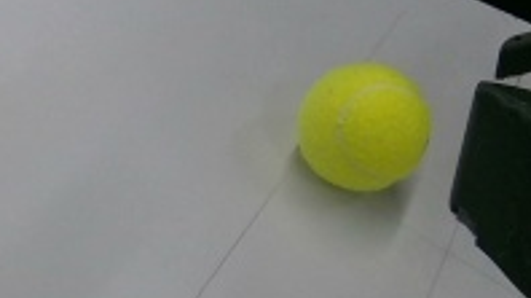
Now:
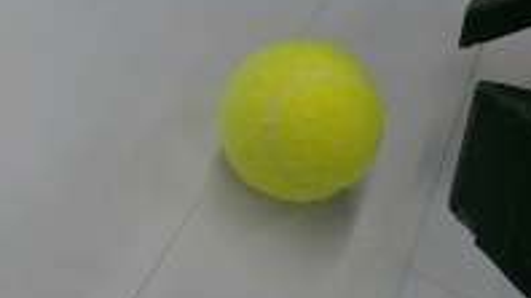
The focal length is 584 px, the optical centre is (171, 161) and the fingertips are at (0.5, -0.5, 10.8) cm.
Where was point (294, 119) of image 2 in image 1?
[361, 120]
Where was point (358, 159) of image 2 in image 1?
[410, 156]
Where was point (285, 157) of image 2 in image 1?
[352, 149]
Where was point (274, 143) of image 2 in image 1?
[344, 138]
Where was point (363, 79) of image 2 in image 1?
[416, 94]
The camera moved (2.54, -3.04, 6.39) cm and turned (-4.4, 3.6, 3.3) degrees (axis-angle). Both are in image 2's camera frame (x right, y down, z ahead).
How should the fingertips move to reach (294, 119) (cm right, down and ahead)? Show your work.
Same point in image 1: (361, 120)
Lens distortion: small
Without the rotation = (361, 120) rotated by (4.4, -3.6, -3.3) degrees = (319, 66)
Disparity in y = 66 - 119 = -53 px
Pixels from centre = 66 - 161 = -95 px
Depth = (focal length * move down - pixels from centre * move ahead) / disparity = (584 * (-3.04) - (-95) * 6.39) / (-53) = (-1775.36 - (-607.05)) / (-53) = -1168.31 / (-53) = 22.0 cm
Right of the camera = (x - centre x) * depth / focal length = (294 - 171) * 22.0 / 584 = 4.6 cm
Down from the camera = (y - centre y) * depth / focal length = (119 - 161) * 22.0 / 584 = -1.6 cm
From the fingertips = (right, down, depth) - fingertips = (4.6, -1.6, 22.0) - (0.5, -0.5, 10.8) = (4.1, -1.1, 11.2) cm
Between the fingers? no
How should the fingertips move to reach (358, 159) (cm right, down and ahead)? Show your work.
Same point in image 1: (410, 156)
Lens distortion: small
Without the rotation = (410, 156) rotated by (4.4, -3.6, -3.3) degrees = (367, 99)
Disparity in y = 99 - 159 = -60 px
Pixels from centre = 99 - 161 = -62 px
Depth = (focal length * move down - pixels from centre * move ahead) / disparity = (584 * (-3.04) - (-62) * 6.39) / (-60) = (-1775.36 - (-396.18)) / (-60) = -1379.18 / (-60) = 23.0 cm
Right of the camera = (x - centre x) * depth / focal length = (358 - 171) * 23.0 / 584 = 7.4 cm
Down from the camera = (y - centre y) * depth / focal length = (159 - 161) * 23.0 / 584 = -0.1 cm
From the fingertips = (right, down, depth) - fingertips = (7.4, -0.1, 23.0) - (0.5, -0.5, 10.8) = (6.9, 0.4, 12.2) cm
Between the fingers? no
